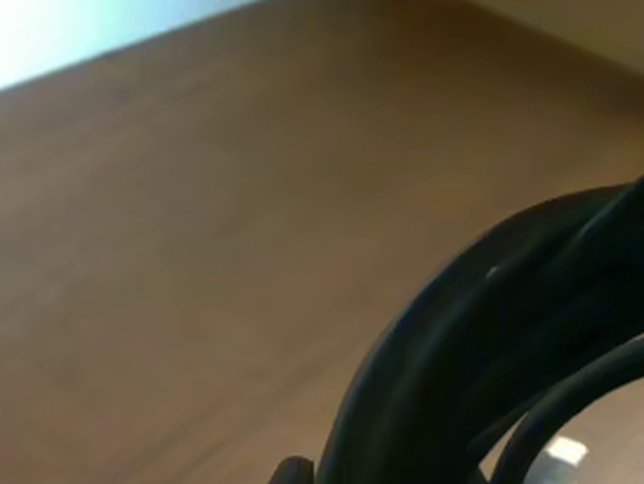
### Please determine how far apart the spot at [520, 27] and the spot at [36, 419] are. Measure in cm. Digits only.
72.2

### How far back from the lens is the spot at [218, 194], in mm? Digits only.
614

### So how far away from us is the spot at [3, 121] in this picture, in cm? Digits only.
66.2

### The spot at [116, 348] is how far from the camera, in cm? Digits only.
48.7

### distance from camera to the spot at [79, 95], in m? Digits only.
0.702

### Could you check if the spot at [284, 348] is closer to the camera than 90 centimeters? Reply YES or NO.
YES

